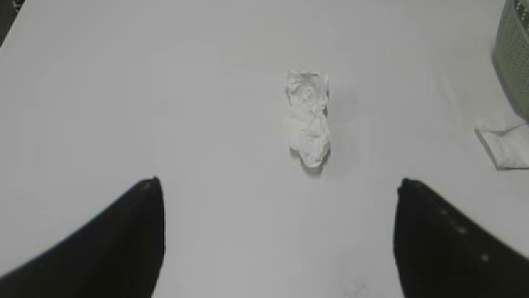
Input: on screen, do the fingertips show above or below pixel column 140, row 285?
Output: above
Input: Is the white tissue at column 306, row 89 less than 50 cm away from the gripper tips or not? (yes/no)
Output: yes
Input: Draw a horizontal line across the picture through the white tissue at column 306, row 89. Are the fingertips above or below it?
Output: below
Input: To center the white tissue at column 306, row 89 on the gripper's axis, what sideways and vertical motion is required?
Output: 3.1 cm to the right, 7.5 cm down
